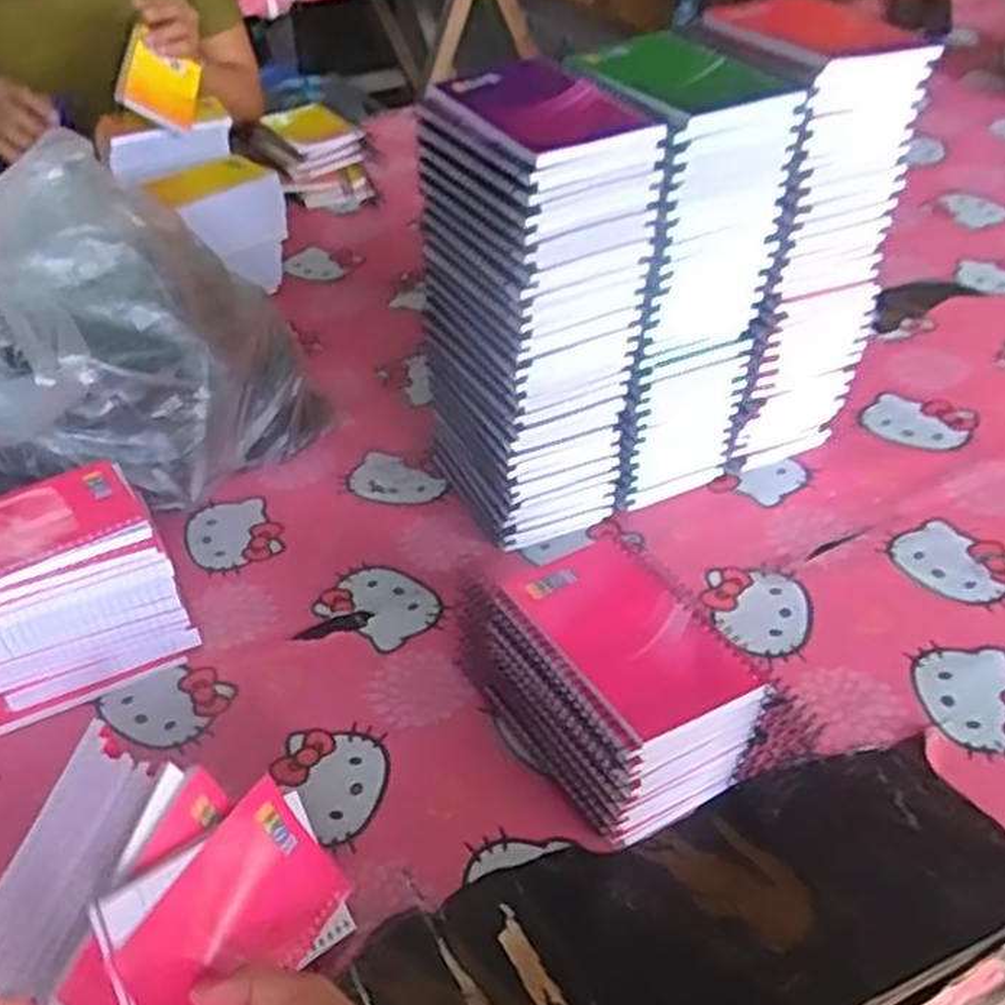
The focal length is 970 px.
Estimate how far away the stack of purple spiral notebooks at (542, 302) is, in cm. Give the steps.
Endpoints: (535, 58), (535, 545)
Actual span: about 32.8 cm
Span in the image = 545 - 58 = 487 px
Distance = focal length * actual span / span in the image = 970 * 32.8 / 487 = 65.3 cm
